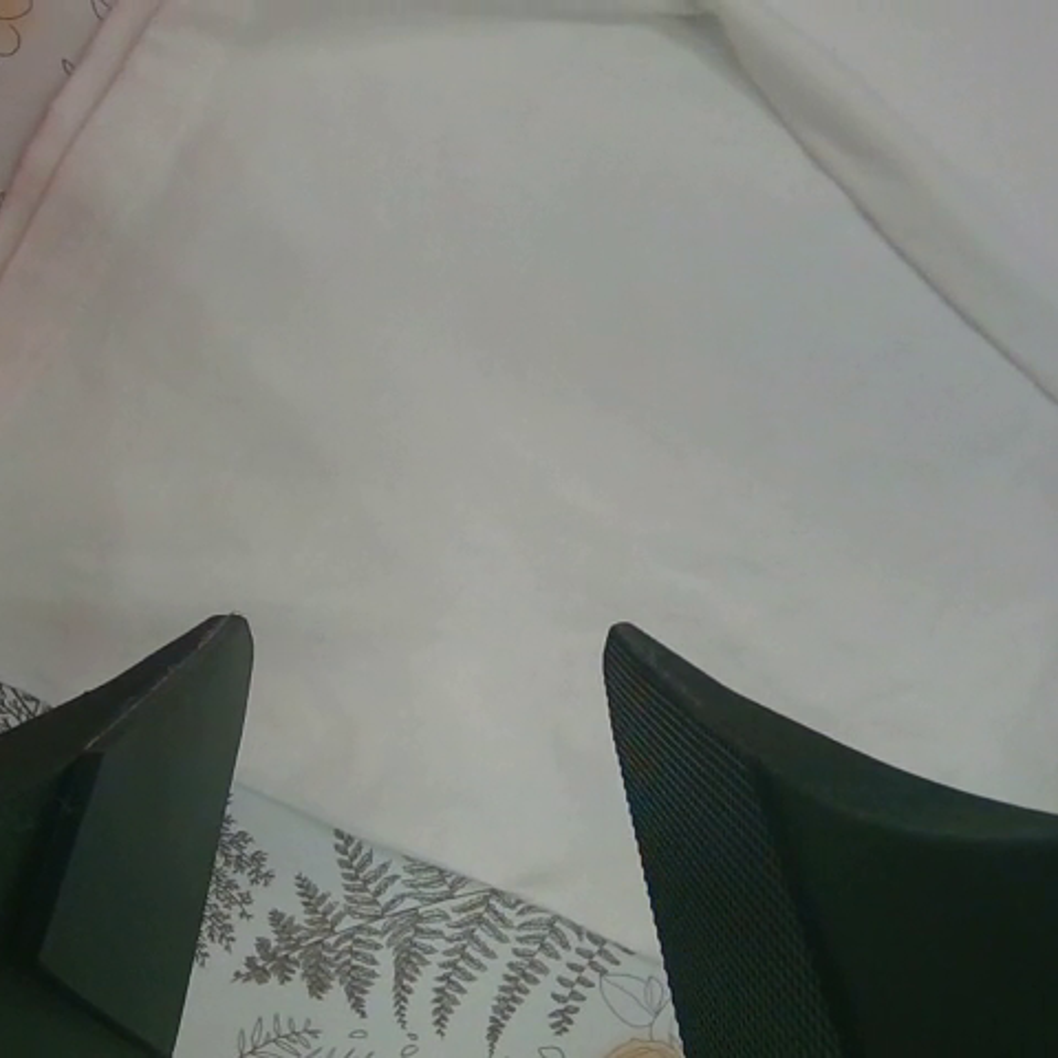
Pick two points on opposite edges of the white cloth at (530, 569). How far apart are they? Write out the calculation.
Real size: about 25.7 cm
Endpoints: (415, 851), (735, 73)
Size in the image = sqrt((735 - 415)^2 + (851 - 73)^2) = 841 px
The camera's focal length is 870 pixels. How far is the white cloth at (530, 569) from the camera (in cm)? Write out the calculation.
Distance from the camera = focal length * real size / size in the image = 870 * 25.7 / 841 = 26.6 cm
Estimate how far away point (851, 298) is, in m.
0.280
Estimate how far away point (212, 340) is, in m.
0.231
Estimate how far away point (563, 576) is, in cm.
25.8
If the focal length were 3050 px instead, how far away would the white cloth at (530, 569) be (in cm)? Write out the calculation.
Distance from the camera = focal length * real size / size in the image = 3050 * 25.7 / 841 = 93.2 cm
